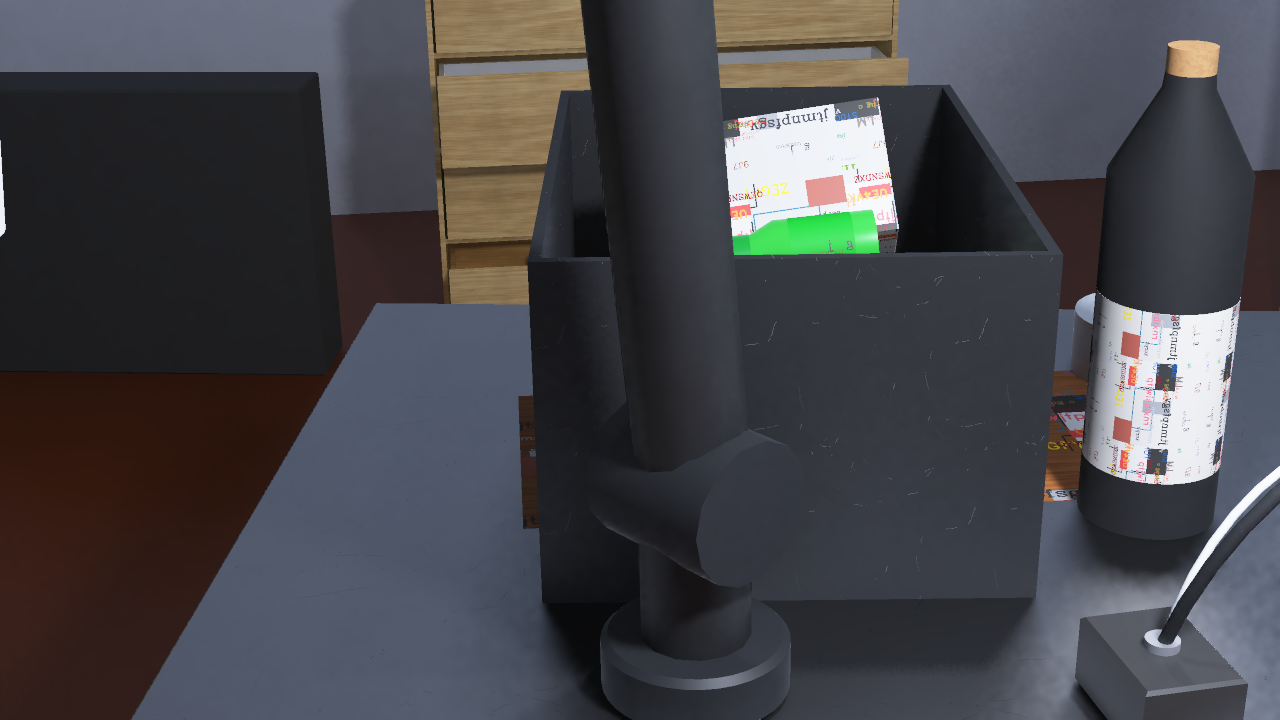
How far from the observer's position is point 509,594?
107.4 centimetres

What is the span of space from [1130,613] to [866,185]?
0.363m

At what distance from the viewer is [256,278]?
3287 millimetres

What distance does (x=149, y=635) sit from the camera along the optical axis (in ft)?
8.164

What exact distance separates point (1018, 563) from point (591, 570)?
257mm

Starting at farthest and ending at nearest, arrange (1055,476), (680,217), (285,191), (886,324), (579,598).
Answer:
(285,191) > (1055,476) > (579,598) > (886,324) > (680,217)

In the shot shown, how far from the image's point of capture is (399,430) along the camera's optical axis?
129.9cm

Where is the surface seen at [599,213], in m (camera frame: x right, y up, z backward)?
(-0.032, 0.116, -1.379)

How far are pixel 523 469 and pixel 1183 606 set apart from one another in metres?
0.496

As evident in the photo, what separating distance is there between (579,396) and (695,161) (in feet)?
0.756

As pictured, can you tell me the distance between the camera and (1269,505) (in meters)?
0.858

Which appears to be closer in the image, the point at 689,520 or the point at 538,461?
the point at 689,520

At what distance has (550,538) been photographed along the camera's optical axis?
3.432 ft

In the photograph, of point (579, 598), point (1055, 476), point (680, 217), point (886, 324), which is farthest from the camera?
point (1055, 476)

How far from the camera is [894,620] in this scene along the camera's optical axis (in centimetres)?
103.8

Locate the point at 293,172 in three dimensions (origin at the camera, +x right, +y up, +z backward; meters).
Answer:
(-0.636, 0.344, -3.201)

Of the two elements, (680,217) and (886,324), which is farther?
(886,324)

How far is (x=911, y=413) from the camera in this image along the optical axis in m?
1.013

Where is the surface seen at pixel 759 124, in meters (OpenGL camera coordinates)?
(0.082, 0.163, -1.204)

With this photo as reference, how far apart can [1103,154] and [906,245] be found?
127.86 inches

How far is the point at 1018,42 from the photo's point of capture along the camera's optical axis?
170.06 inches

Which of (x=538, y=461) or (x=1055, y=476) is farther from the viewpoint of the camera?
(x=1055, y=476)

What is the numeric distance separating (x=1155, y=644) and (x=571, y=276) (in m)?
0.373
